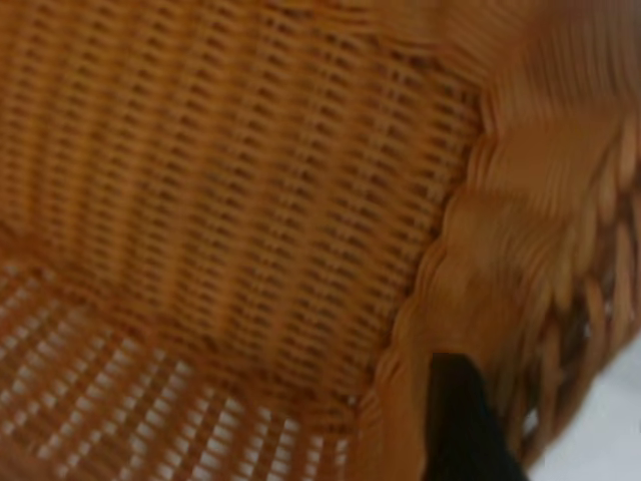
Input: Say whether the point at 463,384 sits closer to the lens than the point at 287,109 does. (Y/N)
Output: Y
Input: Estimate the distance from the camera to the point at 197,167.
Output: 22.4 centimetres
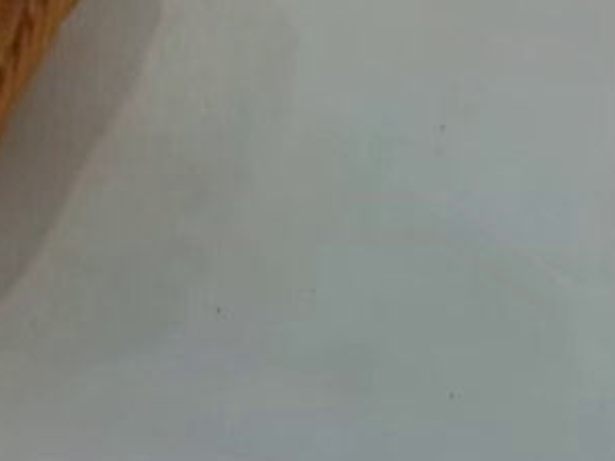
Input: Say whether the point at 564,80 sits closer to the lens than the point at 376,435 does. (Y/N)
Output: N
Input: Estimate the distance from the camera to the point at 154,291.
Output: 47.1 centimetres
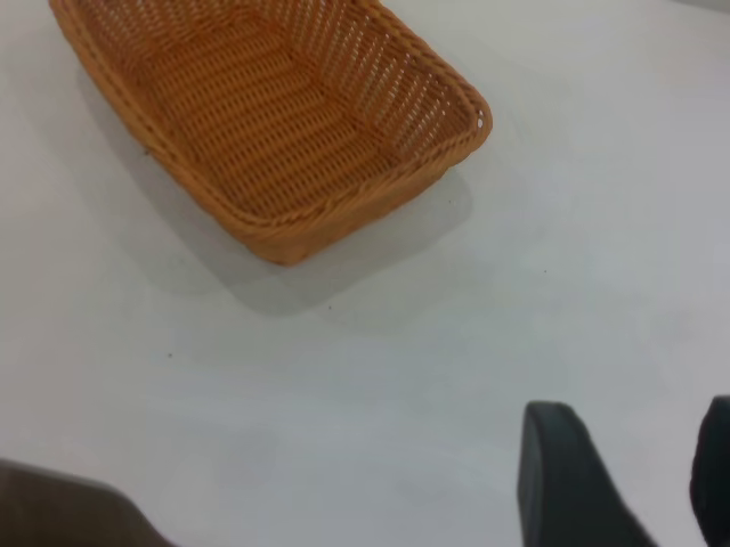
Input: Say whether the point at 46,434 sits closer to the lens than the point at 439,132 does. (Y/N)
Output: Y
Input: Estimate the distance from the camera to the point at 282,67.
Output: 56.9 centimetres
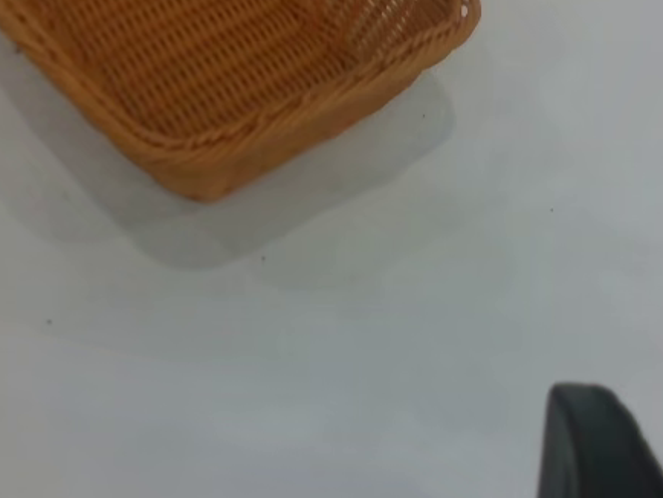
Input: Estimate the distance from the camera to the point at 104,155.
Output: 49.6 centimetres
